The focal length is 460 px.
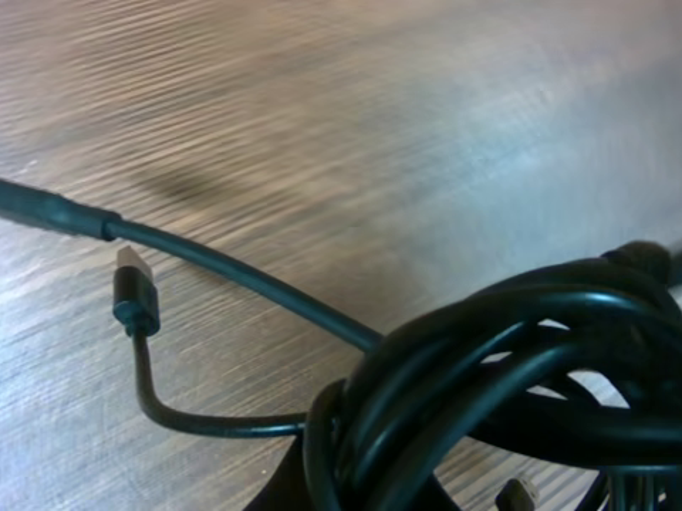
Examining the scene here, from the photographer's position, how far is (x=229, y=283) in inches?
7.06

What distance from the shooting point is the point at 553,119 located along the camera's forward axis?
0.224 meters

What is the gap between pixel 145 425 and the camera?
0.172 meters

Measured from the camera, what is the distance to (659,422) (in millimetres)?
79

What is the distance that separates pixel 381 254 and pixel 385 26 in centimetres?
9.8

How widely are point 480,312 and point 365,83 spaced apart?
0.142 m

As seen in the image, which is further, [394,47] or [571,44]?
[571,44]

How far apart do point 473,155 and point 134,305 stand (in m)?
0.155

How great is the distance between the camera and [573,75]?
8.97 inches

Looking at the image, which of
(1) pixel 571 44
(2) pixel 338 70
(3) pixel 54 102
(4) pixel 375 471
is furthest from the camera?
(1) pixel 571 44

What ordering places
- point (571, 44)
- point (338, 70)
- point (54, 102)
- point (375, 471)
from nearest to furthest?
point (375, 471) < point (54, 102) < point (338, 70) < point (571, 44)

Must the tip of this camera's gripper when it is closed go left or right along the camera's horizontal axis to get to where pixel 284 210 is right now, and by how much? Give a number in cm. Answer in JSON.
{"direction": "left", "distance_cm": 2.5}

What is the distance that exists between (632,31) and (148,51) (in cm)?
24.1

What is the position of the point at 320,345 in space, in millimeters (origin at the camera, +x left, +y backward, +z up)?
(8, -191, -37)

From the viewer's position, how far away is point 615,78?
0.236 meters

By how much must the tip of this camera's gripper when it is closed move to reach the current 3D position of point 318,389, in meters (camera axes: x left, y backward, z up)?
(0.012, -0.096, -0.022)

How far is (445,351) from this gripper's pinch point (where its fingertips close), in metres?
0.028

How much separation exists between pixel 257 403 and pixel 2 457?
8.6cm

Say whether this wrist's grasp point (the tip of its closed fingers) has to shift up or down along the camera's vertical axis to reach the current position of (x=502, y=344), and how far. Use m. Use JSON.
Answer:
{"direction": "up", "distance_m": 0.019}

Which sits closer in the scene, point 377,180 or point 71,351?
point 71,351

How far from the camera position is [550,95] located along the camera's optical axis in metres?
0.224

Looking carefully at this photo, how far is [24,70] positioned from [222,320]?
10.8cm

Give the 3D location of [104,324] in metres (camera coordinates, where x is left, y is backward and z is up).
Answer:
(0.084, -0.167, -0.025)

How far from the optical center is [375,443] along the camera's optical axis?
71 millimetres

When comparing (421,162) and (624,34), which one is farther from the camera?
(624,34)

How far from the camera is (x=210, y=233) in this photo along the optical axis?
17.7 cm

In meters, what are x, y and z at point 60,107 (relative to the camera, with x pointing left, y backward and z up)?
(0.096, -0.161, 0.051)
